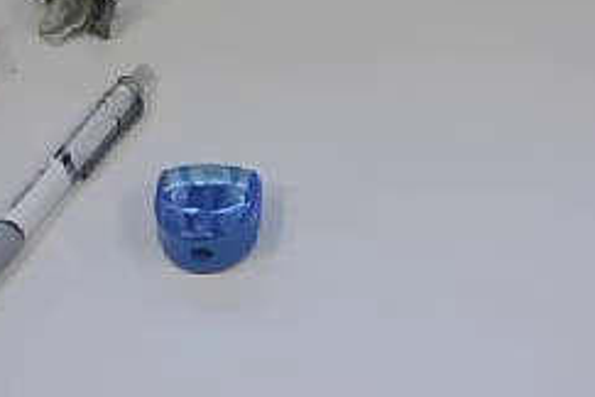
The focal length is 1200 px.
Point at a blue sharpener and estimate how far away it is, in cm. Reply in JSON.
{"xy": [206, 202], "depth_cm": 42.6}
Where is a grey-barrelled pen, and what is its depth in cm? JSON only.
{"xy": [118, 111], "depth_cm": 46.3}
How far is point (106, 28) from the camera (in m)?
0.50
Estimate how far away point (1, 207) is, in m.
0.44
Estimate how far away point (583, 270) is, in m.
0.42
